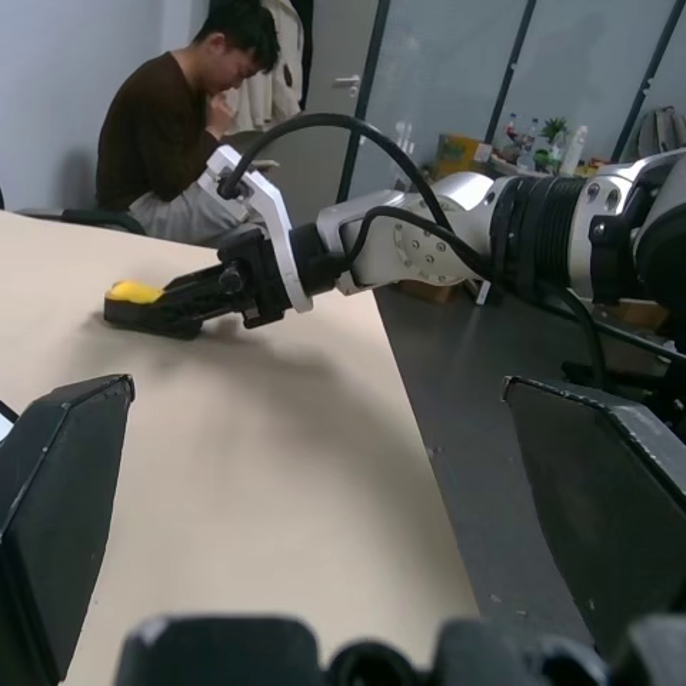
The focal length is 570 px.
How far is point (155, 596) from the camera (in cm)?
21.8
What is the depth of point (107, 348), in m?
0.389
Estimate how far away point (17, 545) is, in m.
0.061
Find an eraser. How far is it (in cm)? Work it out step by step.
Position in the image: (133, 293)
Edge pixels: (109, 288), (161, 296)
Apparent span = √((161 - 109)² + (296 - 288)²) = 53 px
True span ≈ 3.8 cm
Depth = focal length · true span / apparent span = 570 · 3.8 / 53 = 40.9 cm
